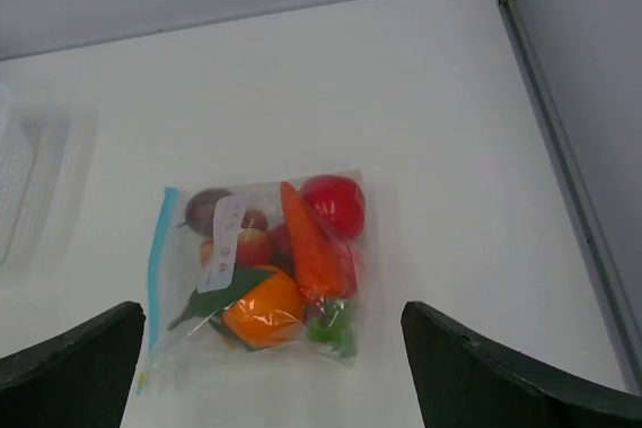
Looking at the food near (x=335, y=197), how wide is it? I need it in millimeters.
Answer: 73 millimeters
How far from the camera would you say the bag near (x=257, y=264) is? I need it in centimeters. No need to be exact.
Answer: 41 centimeters
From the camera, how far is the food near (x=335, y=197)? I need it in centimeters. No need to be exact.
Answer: 46 centimeters
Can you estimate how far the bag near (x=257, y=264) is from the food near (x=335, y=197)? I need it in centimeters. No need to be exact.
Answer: 12 centimeters
